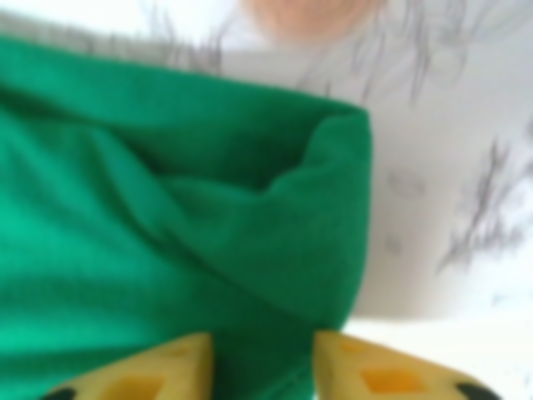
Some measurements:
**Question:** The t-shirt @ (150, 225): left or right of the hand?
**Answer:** Hmm, left.

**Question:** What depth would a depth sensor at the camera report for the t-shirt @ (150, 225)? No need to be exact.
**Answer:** I'd say 0.09 meters.

